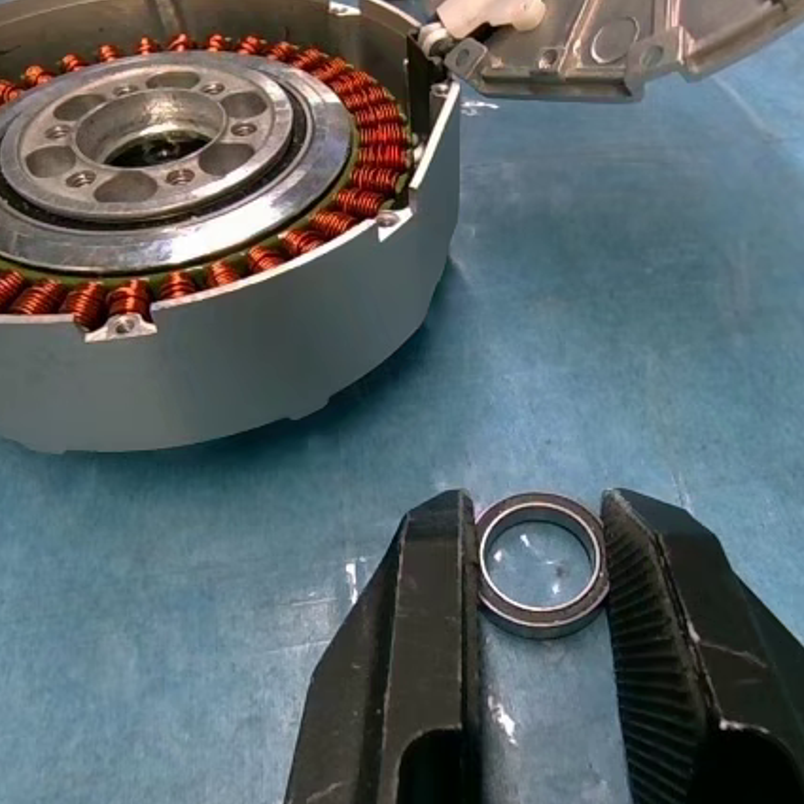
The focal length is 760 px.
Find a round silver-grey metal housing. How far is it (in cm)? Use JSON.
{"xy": [538, 623], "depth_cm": 9.6}
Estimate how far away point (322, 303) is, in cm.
9.4
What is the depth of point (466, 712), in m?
0.065
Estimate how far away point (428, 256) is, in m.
0.109
